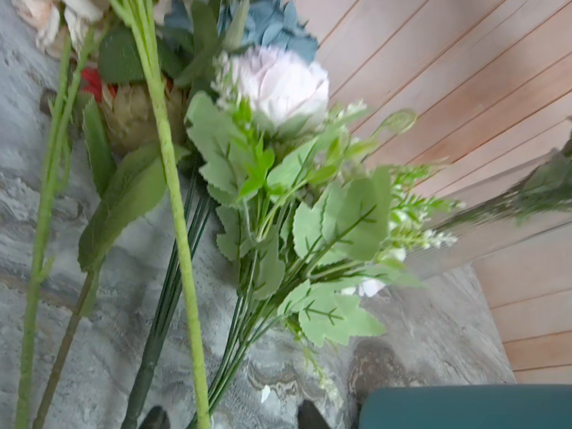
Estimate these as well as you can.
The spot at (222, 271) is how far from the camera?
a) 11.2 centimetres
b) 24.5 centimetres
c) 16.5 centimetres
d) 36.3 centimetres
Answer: b
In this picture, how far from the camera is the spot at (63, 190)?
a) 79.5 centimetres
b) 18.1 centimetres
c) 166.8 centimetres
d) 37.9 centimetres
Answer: b
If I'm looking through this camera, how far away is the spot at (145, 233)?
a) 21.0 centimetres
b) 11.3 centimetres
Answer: a
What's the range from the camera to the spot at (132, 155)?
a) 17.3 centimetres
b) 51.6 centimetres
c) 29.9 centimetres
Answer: a
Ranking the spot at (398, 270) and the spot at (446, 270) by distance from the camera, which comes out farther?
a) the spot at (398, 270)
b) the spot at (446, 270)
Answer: b
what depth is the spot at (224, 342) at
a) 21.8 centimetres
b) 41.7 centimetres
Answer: a
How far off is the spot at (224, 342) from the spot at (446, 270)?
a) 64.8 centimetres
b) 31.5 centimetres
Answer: b
